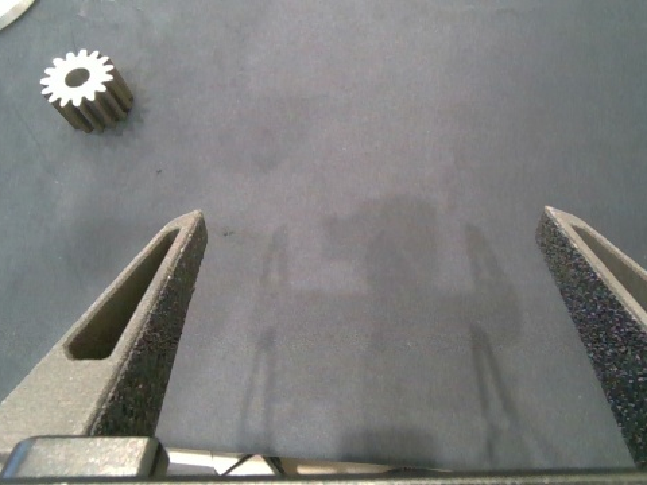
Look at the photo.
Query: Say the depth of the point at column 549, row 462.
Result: 0.18 m
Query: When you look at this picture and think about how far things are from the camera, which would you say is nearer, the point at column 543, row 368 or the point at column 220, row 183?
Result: The point at column 543, row 368
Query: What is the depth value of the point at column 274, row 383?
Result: 0.20 m
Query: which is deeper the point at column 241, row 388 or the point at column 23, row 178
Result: The point at column 23, row 178
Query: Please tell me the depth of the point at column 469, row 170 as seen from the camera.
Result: 0.24 m
